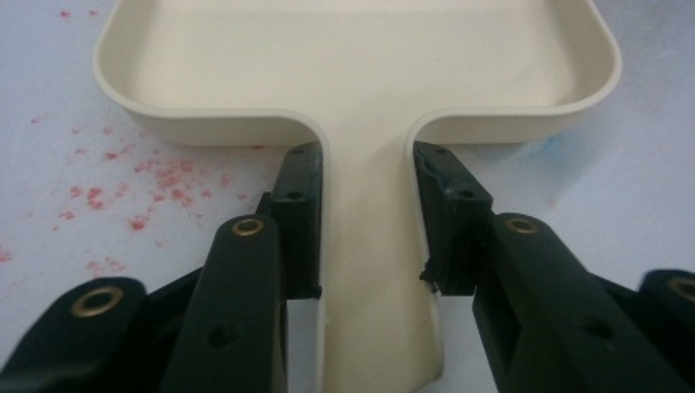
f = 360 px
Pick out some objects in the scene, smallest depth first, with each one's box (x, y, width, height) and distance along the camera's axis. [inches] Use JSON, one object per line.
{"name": "red crumb", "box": [105, 257, 21, 16], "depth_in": 4.7}
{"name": "red crumb", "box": [129, 216, 20, 15], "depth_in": 4.9}
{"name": "red crumb", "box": [87, 188, 16, 22], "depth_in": 5.1}

